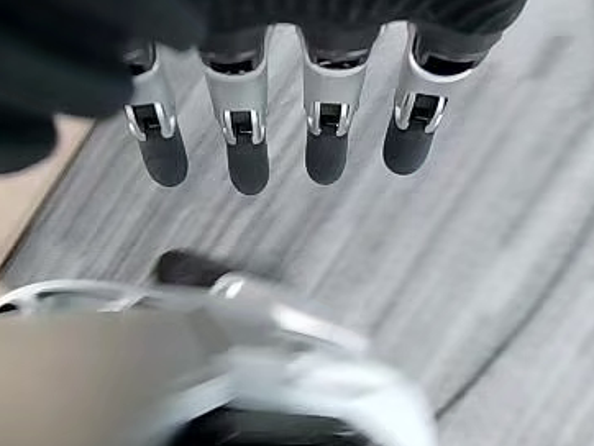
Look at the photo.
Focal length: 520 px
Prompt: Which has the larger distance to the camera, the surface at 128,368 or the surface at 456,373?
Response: surface at 456,373

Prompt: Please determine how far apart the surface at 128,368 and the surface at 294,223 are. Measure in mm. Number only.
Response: 491

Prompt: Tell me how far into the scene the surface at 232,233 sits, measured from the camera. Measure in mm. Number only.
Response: 626

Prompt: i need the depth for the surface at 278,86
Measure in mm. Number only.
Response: 657

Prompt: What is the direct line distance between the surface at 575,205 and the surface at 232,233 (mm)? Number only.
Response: 394

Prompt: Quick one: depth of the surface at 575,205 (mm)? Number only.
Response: 651

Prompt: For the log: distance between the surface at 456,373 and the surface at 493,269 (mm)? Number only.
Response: 127

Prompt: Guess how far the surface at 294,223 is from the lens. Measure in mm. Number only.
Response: 632

